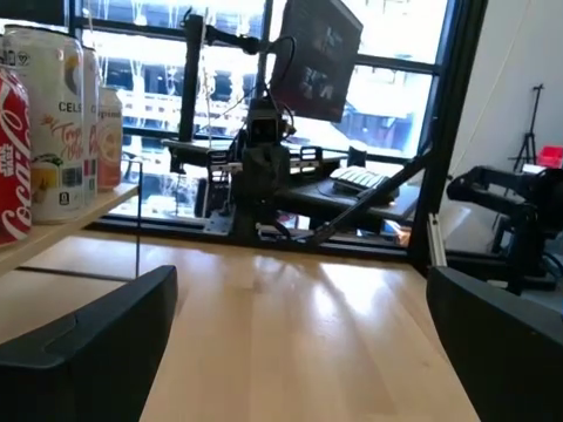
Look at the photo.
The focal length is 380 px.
quick q: the surface at <398, 147> farther from cam than the surface at <256, 231>? Write 1 for yes and 0 for no.
1
quick q: the surface at <374, 359> farther from cam than the surface at <154, 88>? Write 1 for yes and 0 for no.
0
quick q: the surface at <93, 55> farther from cam than the surface at <317, 338>? Write 1 for yes and 0 for no.
0
i need the depth for the surface at <558, 297>
I need it in inches. Tell me briefly.
Roughly 121.7 inches.
